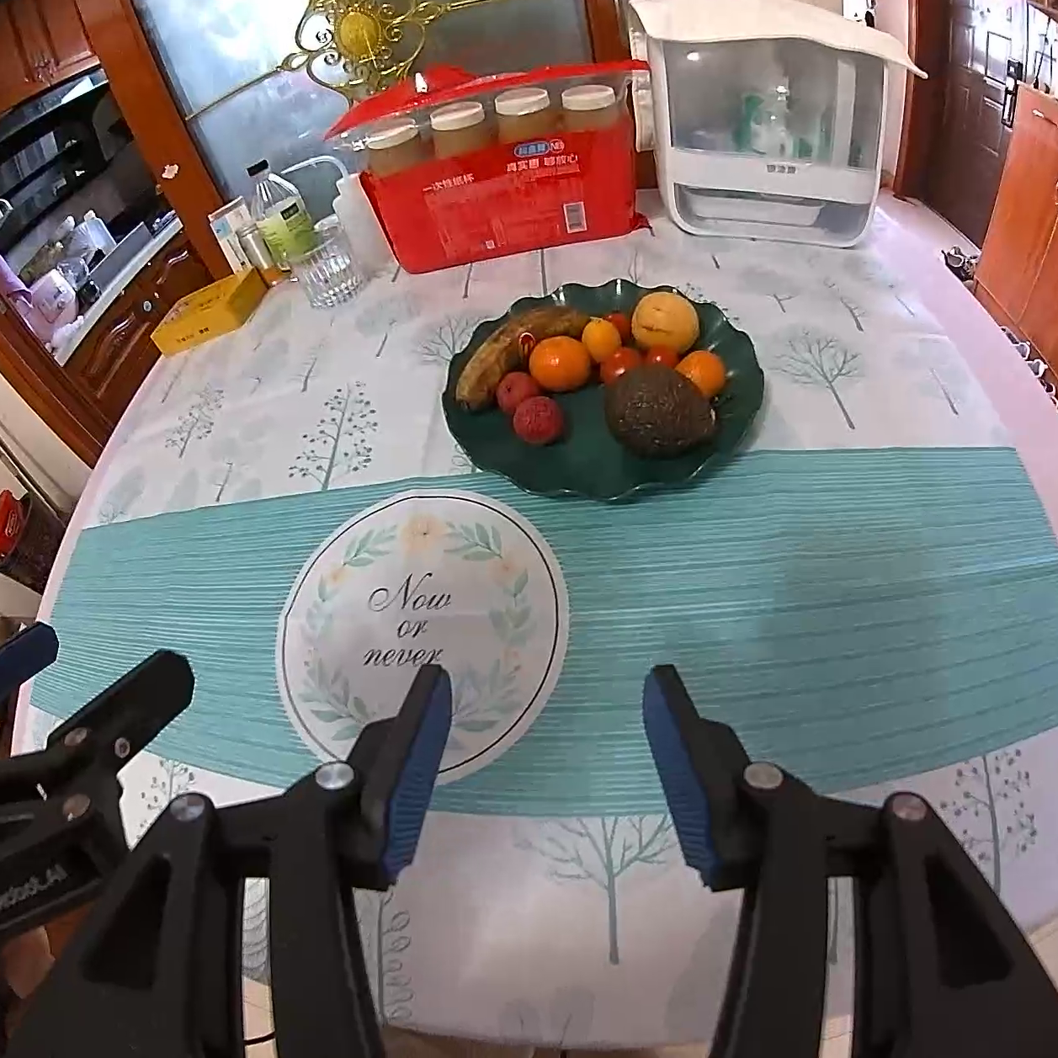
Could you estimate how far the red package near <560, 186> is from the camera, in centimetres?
44.9 centimetres
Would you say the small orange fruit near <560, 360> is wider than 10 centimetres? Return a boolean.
false
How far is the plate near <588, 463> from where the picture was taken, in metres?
0.347 metres
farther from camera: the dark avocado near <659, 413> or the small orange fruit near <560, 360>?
the small orange fruit
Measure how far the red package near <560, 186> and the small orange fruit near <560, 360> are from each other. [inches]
10.2 inches
